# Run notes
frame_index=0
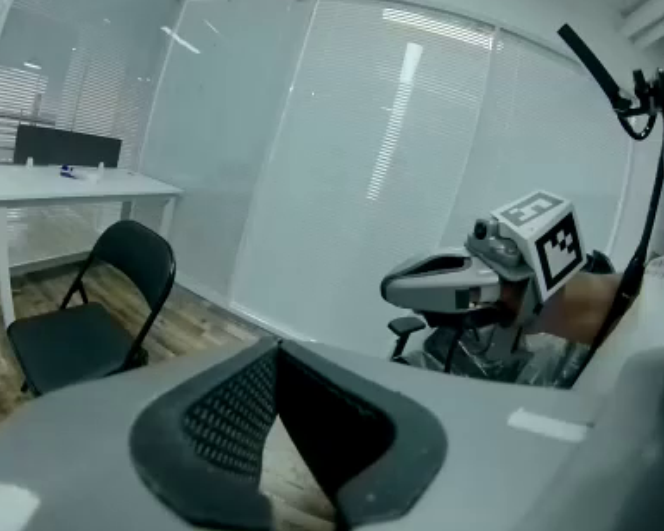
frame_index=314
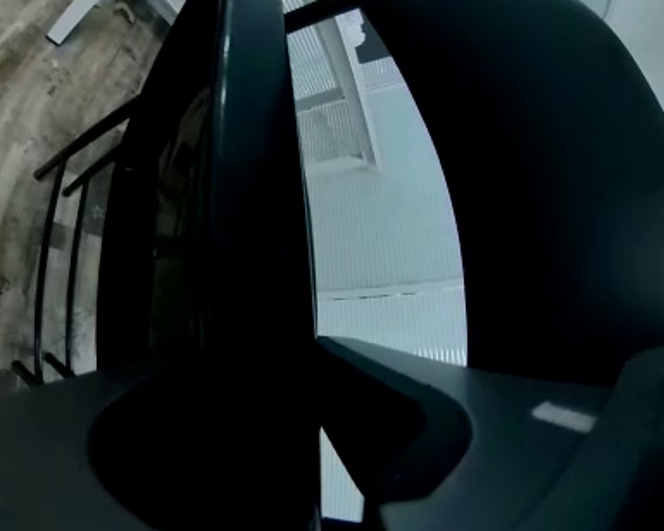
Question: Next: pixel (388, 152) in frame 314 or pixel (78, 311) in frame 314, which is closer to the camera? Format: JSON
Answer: {"value": "pixel (78, 311) in frame 314"}

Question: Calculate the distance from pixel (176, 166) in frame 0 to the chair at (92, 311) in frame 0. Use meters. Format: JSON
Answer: {"value_m": 1.27}

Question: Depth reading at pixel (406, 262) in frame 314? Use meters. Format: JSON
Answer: {"value_m": 1.17}

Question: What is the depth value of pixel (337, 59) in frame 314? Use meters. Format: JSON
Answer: {"value_m": 0.60}

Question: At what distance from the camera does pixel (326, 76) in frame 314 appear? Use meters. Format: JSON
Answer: {"value_m": 1.24}

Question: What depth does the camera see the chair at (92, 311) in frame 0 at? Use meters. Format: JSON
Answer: {"value_m": 0.75}

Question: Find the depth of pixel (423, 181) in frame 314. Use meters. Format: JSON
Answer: {"value_m": 1.20}

